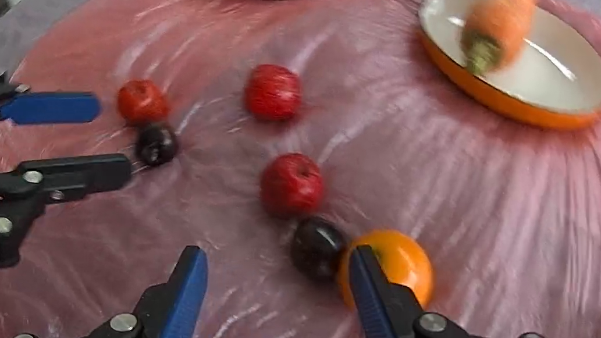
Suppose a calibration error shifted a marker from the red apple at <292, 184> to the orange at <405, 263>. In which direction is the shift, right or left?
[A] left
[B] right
B
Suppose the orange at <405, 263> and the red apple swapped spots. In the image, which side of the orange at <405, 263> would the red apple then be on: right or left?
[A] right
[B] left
A
